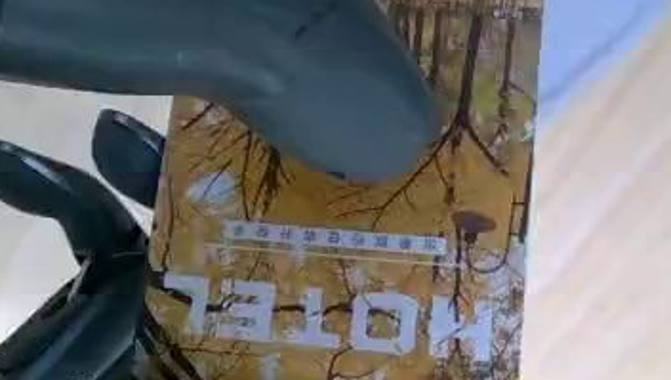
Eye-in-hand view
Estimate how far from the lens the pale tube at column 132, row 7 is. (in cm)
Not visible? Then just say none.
none
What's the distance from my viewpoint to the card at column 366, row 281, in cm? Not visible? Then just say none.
11.8
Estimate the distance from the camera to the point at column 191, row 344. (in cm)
11.9
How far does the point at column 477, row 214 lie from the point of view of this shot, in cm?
11.8
